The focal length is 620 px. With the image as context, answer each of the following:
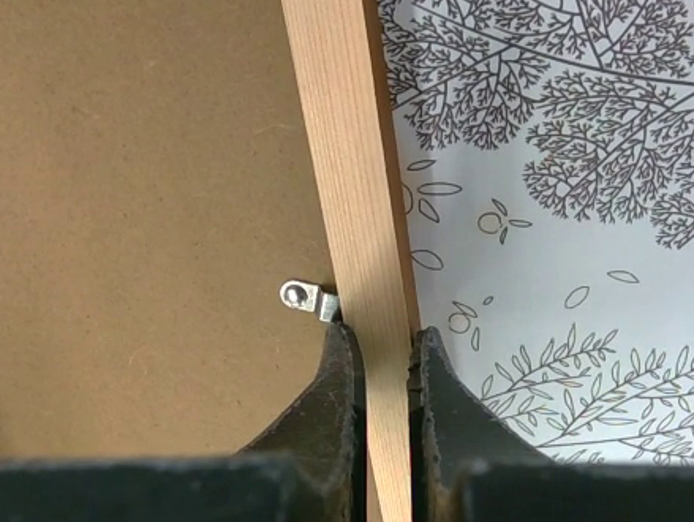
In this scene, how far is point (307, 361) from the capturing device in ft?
0.543

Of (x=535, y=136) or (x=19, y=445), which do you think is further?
(x=19, y=445)

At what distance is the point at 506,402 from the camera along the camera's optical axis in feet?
0.548

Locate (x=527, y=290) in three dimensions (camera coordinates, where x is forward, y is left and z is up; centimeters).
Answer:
(15.2, -4.5, -0.7)

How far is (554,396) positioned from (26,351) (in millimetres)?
147

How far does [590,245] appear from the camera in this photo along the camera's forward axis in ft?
0.476

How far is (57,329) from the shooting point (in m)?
0.176

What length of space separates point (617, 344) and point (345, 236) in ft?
0.252

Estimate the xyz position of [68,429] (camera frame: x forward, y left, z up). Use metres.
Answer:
(0.189, 0.082, -0.050)

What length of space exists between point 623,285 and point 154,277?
0.119m

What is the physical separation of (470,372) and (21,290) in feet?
0.401

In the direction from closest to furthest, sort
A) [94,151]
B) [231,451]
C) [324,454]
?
[324,454] → [94,151] → [231,451]

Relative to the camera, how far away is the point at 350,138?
132 mm

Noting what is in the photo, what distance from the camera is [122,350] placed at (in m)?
0.175

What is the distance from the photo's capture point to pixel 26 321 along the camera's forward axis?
0.578ft

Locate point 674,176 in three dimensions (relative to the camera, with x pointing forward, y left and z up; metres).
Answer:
(0.135, -0.074, 0.019)

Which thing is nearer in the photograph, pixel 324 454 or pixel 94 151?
pixel 324 454

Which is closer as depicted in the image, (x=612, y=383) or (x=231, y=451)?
(x=612, y=383)

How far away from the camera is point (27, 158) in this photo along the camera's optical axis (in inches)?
6.18

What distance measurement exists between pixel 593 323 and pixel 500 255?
0.031m

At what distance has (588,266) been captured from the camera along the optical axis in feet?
0.483

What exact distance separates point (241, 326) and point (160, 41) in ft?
0.234

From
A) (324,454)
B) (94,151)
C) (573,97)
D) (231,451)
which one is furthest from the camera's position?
(231,451)
